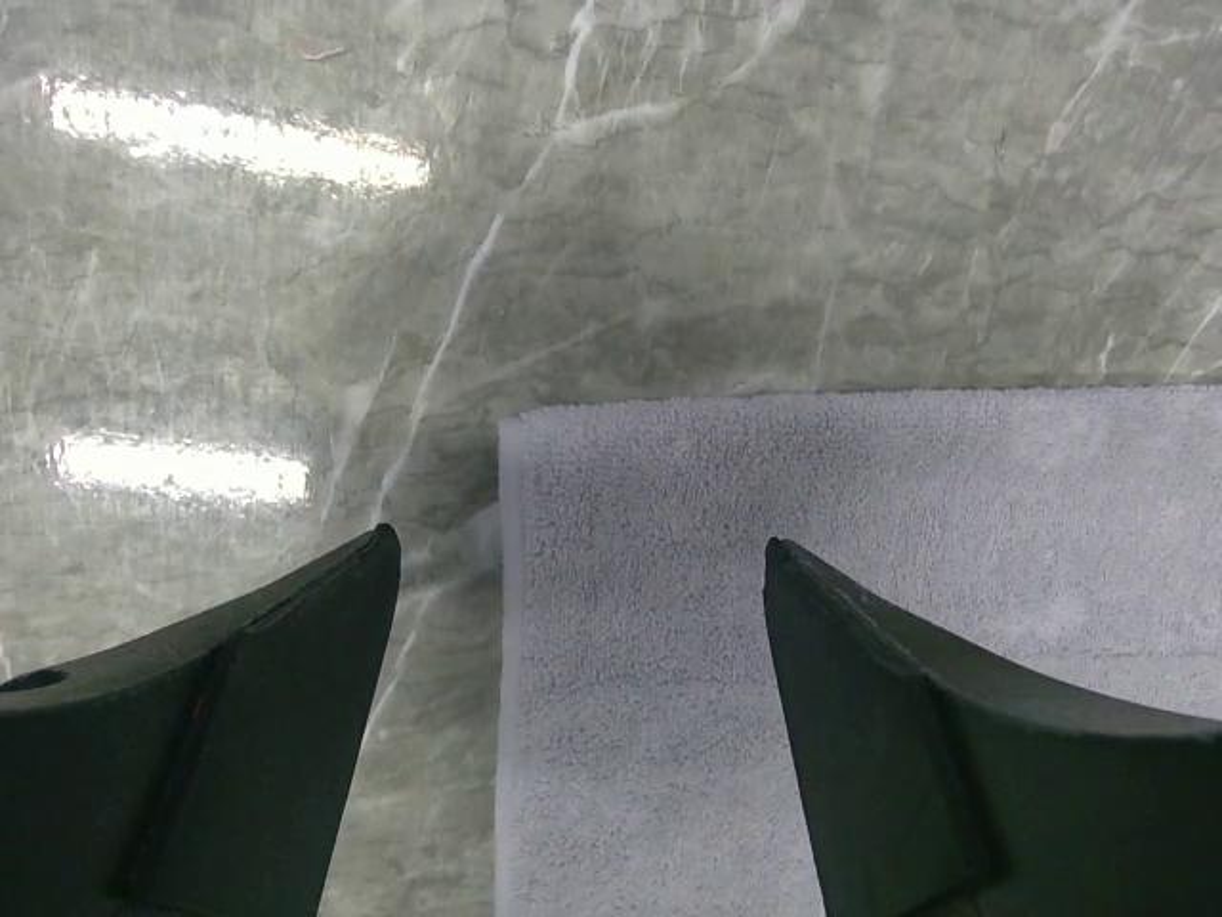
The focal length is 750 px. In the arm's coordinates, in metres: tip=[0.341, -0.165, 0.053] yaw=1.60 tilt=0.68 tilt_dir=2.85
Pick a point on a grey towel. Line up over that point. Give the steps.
Grey towel: at (1045, 524)
Spot straight below the gripper: (546, 496)
Gap right in the image ~ 0.148 m
Gap up in the image ~ -0.016 m
Image right, in the arm's axes = (cos(yaw), sin(yaw)) = (cos(1.60), sin(1.60)) = (-0.029, 1.000)
Image up, in the arm's axes = (-sin(yaw), cos(yaw)) = (-1.000, -0.029)
Move = gap right * image right + gap up * image up = 0.148 * (-0.029, 1.000) + (-0.016) * (-1.000, -0.029) = (0.012, 0.148) m
Target = tip + move = (0.341, -0.165) + (0.012, 0.148) = (0.353, -0.017) m
Length of the move = sqrt(0.012**2 + 0.148**2) = 0.148 m
Lined up before moving (within 0.02 m)? 0.148 >= 0.02, so no
